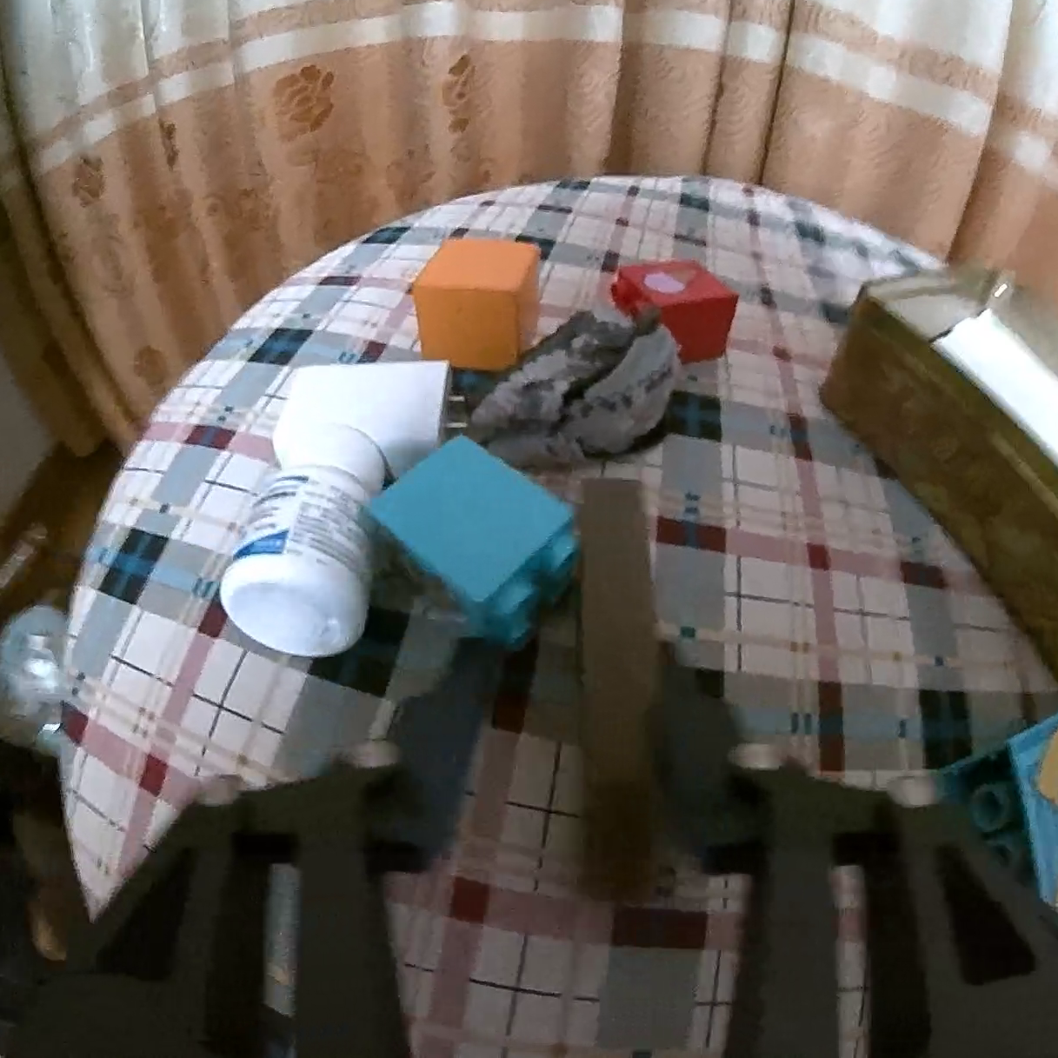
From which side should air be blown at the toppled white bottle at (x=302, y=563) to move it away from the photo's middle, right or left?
Right.
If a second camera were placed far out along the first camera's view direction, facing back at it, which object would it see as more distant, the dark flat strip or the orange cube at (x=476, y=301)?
The dark flat strip.
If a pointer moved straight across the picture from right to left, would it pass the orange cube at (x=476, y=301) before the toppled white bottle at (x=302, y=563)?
Yes.
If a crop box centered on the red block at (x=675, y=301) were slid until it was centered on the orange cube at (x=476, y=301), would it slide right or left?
Left.
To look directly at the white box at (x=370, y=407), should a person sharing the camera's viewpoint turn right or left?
Left.
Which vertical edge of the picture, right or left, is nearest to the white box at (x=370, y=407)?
Left.
